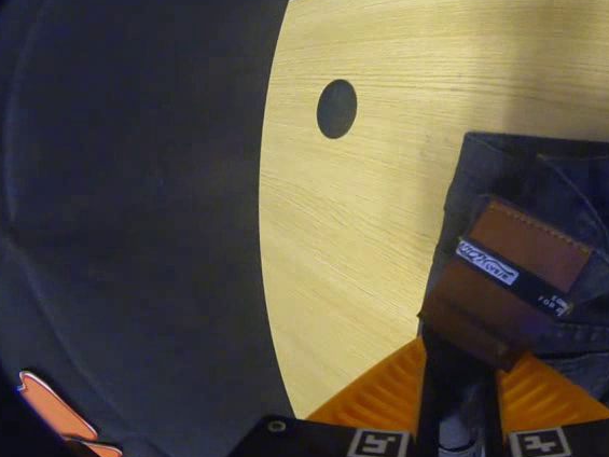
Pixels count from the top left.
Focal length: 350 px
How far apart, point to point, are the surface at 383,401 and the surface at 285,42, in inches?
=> That's roughly 15.7in.
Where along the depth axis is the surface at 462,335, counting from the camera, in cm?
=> Around 10.9cm.
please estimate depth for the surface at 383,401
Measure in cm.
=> I'd say 9.2cm.
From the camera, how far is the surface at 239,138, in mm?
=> 386mm, roughly.
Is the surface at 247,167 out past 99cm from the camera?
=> no
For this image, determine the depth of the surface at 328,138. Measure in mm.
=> Around 308mm.
